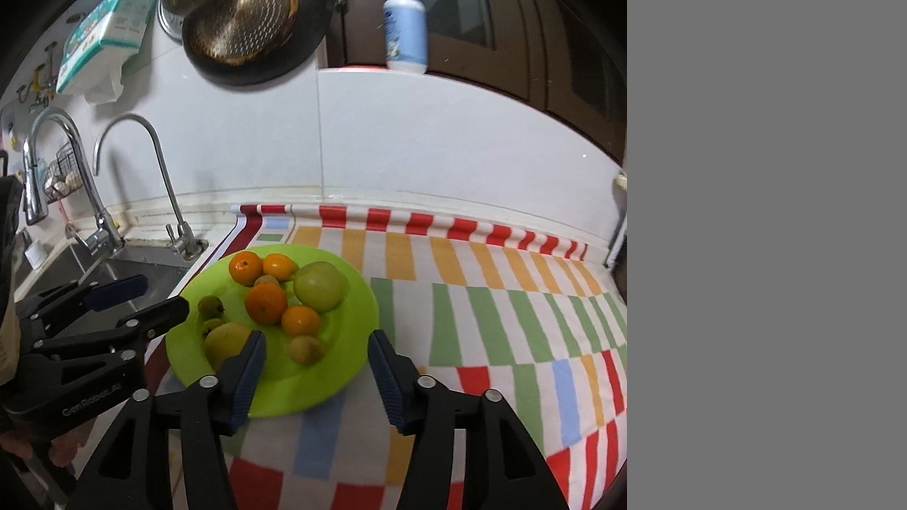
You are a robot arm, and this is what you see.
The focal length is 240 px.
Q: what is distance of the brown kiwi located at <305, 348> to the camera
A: 19.3 cm
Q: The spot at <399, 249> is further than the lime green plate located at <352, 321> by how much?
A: 10.6 cm
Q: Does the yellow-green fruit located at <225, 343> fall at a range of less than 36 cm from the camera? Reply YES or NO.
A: YES
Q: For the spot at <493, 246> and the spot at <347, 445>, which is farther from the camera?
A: the spot at <493, 246>
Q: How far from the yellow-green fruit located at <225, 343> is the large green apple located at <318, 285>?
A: 10.0 cm
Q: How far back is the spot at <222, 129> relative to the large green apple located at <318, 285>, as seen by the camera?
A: 9.8 cm
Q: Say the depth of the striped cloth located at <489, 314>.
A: 22.8 cm
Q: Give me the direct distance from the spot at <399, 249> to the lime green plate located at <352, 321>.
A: 15.7 cm
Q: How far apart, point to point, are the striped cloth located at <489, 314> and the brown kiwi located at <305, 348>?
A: 21.6 cm
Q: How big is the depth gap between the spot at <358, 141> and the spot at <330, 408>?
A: 13.5 cm
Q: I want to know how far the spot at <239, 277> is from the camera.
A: 26.4 cm
